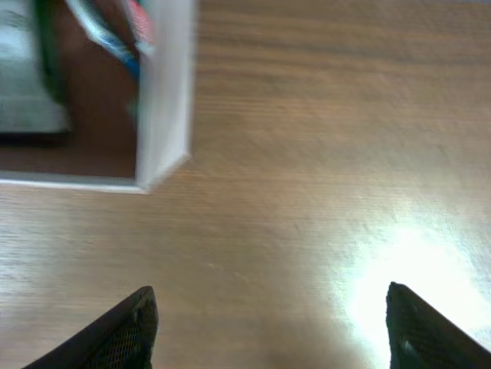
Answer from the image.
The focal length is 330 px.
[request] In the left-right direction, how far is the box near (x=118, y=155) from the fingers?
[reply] 9.5 centimeters to the left
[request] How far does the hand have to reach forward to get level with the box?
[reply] ~13.6 centimeters
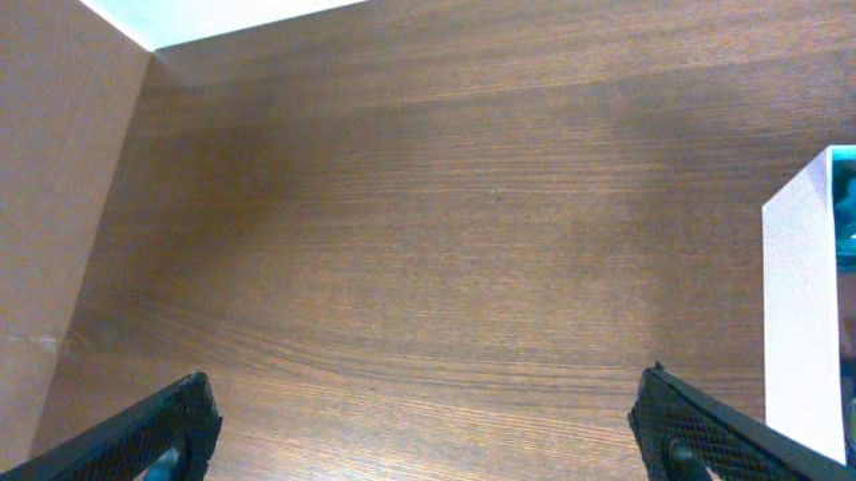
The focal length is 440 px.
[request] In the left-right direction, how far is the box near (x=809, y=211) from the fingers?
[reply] 20.7 centimeters to the right
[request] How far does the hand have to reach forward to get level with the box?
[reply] ~14.7 centimeters
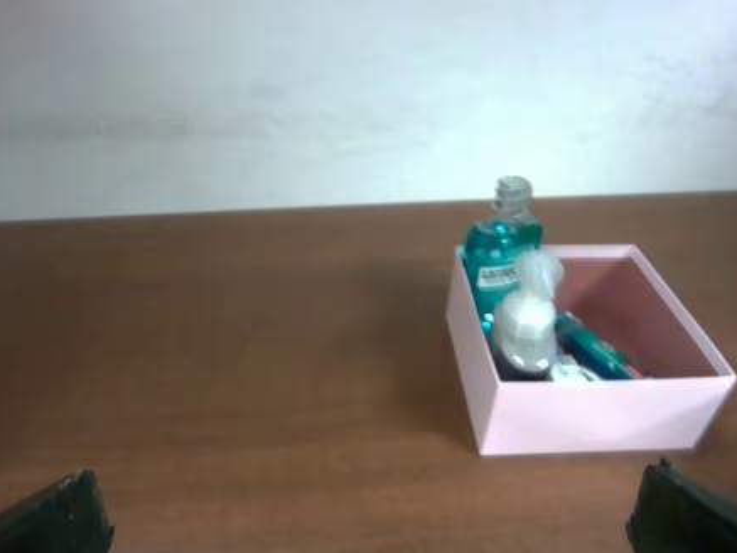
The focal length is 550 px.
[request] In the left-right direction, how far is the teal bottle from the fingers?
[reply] 12.5 centimeters to the right
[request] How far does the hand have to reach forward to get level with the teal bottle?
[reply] ~41.2 centimeters
